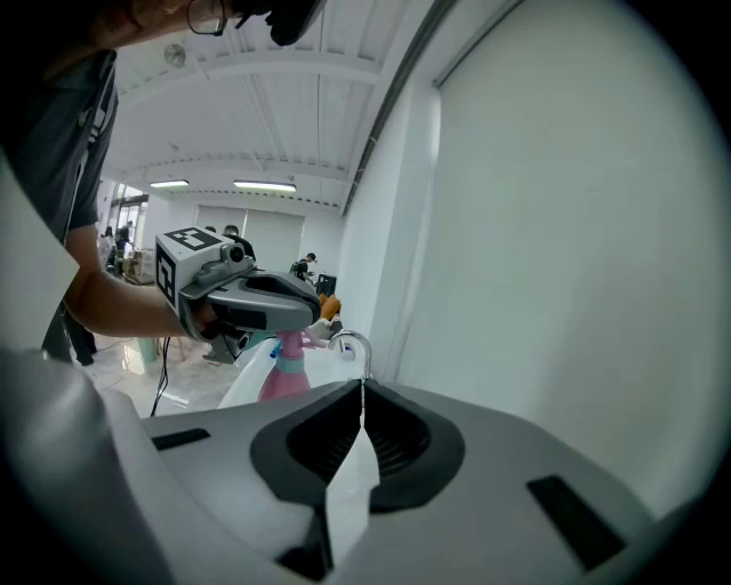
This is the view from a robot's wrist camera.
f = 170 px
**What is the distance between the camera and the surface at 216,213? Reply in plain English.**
From the lens, the surface at 216,213 is about 332.0 centimeters away.

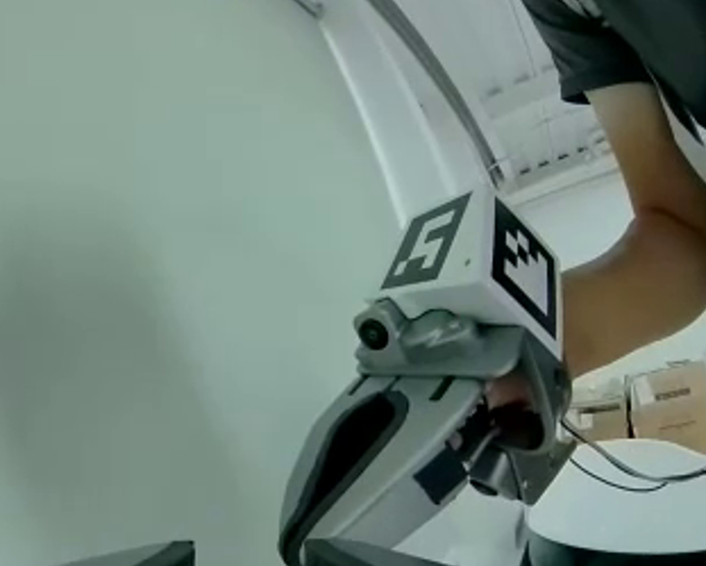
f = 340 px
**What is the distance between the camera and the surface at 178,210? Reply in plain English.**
From the lens, the surface at 178,210 is about 40.9 centimeters away.

